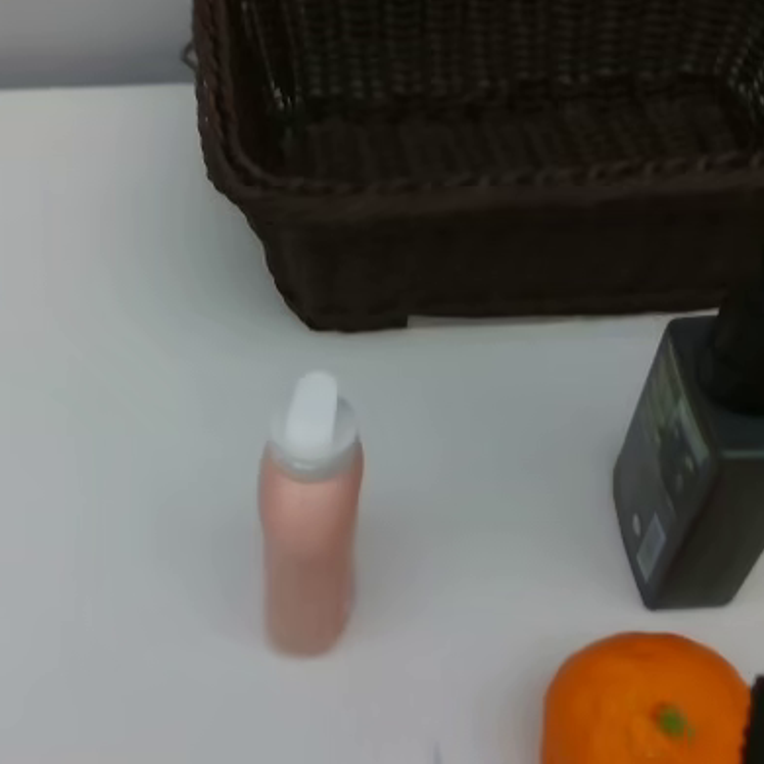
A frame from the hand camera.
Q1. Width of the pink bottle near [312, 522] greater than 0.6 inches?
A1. Yes.

